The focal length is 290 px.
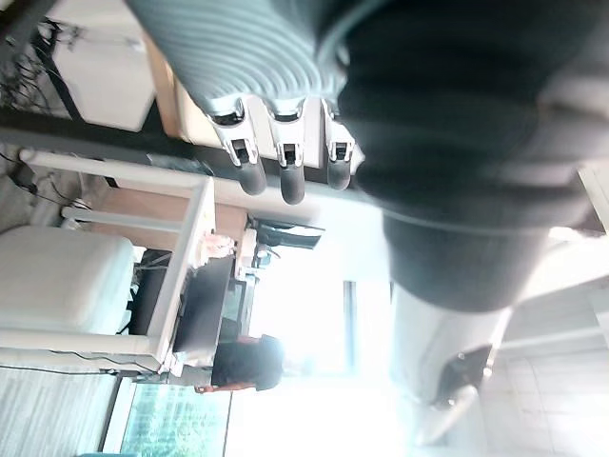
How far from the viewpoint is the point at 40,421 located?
1.396m

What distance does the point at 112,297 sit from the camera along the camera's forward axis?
1.053 meters

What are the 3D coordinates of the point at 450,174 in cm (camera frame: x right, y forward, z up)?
(2.4, 5.2, 1.1)

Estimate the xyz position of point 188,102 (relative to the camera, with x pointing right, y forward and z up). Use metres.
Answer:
(-0.098, 0.224, 0.105)

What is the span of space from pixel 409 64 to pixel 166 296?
3.351ft

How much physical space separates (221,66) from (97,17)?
1.760ft

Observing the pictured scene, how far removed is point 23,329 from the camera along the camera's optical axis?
2.570 feet

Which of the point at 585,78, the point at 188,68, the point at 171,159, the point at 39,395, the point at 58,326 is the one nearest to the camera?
the point at 585,78

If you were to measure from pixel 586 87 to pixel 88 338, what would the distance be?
1072 mm

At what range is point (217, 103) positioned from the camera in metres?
0.087

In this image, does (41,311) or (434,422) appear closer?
(434,422)

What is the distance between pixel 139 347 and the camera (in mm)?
830

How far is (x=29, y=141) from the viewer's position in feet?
0.784

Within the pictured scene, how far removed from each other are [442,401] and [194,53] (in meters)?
0.103

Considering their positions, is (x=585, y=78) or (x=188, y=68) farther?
(x=188, y=68)

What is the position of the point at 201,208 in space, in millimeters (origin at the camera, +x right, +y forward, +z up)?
(-442, 1111, 106)

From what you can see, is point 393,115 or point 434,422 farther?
point 434,422

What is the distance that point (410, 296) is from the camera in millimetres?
59

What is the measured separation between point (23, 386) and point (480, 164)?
6.254 ft

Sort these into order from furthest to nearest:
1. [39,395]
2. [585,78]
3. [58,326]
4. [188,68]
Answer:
[39,395] > [58,326] > [188,68] > [585,78]

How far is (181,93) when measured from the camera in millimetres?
220

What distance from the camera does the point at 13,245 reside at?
0.930 meters
